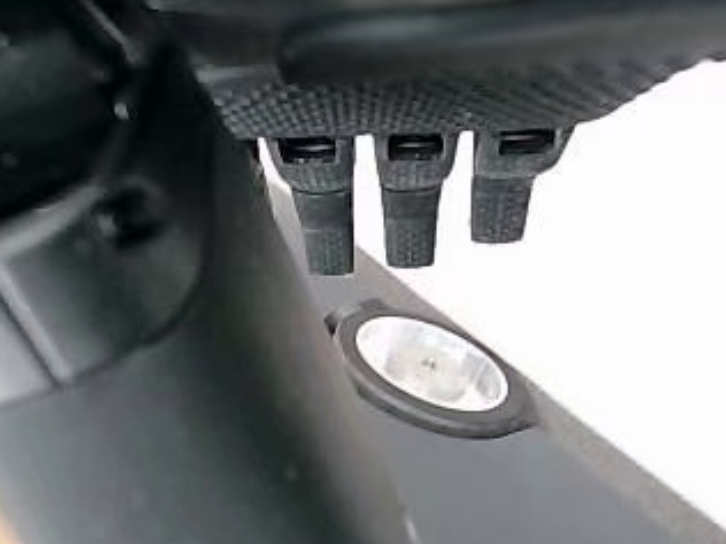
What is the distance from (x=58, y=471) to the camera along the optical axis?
0.188 ft

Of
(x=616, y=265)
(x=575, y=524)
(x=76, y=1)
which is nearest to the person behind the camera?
(x=76, y=1)

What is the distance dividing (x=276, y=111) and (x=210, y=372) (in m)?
0.03

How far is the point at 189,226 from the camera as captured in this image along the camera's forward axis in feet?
0.20

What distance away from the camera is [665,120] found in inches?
22.73

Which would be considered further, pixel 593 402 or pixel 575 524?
pixel 593 402

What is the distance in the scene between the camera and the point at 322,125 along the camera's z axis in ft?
0.29

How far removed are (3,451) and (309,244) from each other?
10.2cm

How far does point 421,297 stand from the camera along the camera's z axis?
766mm

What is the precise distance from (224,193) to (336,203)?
0.08 meters

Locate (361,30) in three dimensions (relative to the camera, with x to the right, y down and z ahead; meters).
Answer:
(0.000, -0.021, 0.063)

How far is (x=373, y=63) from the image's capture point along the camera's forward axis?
0.07m

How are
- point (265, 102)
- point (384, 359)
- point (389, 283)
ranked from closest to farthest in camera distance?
point (265, 102)
point (384, 359)
point (389, 283)

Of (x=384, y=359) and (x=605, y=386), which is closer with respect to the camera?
(x=605, y=386)

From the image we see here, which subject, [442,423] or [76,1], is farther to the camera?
[442,423]

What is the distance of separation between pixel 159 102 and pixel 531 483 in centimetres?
56.7

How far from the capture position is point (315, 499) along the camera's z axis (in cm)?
6.9

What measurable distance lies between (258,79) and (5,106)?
25mm

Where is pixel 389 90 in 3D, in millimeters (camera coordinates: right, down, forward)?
(3, -19, 77)

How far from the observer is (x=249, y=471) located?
0.06 m

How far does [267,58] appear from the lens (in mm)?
66

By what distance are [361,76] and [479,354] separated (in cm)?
66.3

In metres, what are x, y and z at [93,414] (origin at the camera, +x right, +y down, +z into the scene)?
(-0.023, 0.012, 0.056)
